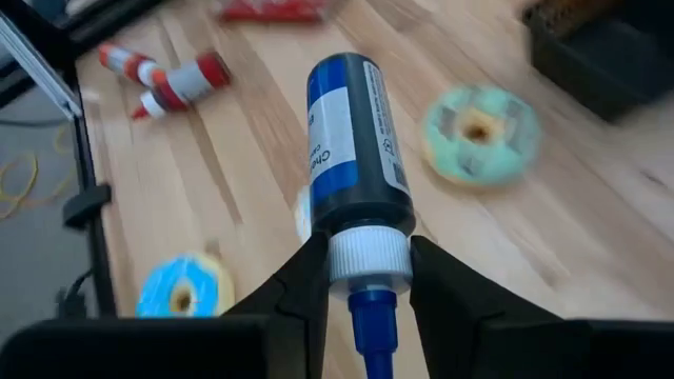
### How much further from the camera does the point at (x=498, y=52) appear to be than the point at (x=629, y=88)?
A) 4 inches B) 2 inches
A

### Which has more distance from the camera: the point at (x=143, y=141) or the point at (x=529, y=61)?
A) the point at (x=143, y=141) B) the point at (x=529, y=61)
A

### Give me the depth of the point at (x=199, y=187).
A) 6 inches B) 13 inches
B

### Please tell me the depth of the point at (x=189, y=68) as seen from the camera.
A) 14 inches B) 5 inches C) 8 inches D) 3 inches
A

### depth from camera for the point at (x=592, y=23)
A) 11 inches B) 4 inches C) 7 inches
A

